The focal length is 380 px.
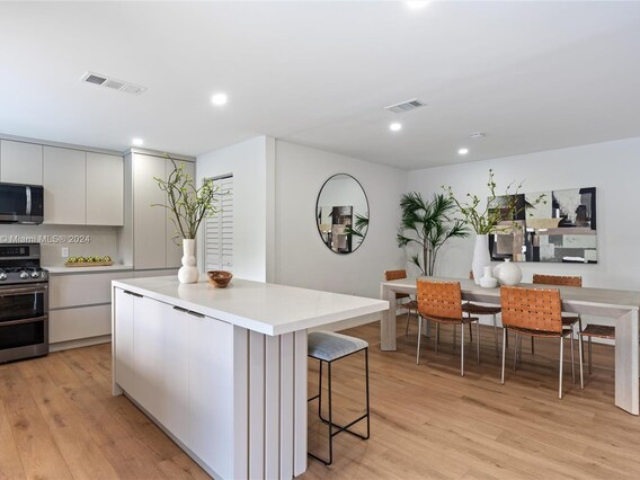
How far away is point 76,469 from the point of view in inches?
79.4

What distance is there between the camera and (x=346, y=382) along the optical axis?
331 centimetres

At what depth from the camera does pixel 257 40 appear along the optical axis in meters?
2.22

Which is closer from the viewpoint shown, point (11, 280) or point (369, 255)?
point (11, 280)

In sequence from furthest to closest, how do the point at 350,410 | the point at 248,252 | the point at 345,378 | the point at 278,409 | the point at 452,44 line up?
the point at 248,252
the point at 345,378
the point at 350,410
the point at 452,44
the point at 278,409

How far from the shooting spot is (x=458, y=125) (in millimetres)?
3964

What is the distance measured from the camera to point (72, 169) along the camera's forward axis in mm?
4503

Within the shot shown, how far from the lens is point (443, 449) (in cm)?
229

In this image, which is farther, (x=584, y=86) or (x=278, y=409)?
(x=584, y=86)

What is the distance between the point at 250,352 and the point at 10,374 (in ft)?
10.2

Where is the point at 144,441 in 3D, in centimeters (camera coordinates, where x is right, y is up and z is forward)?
(-108, -124, 231)

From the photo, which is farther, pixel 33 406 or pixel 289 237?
pixel 289 237

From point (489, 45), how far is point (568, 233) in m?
3.52

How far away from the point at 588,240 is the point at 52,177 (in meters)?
6.49

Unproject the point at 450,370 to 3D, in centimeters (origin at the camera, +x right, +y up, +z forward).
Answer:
(124, -125, 370)

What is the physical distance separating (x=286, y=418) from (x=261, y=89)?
7.64ft

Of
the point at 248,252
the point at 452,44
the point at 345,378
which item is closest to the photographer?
the point at 452,44

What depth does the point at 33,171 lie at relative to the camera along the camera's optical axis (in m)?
4.22

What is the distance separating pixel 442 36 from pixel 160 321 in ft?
7.87

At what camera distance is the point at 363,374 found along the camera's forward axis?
3523 mm

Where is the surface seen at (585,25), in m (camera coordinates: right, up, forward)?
(1.45, 1.18, 2.15)

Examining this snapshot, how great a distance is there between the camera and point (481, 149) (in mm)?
5009

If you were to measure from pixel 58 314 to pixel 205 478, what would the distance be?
124 inches
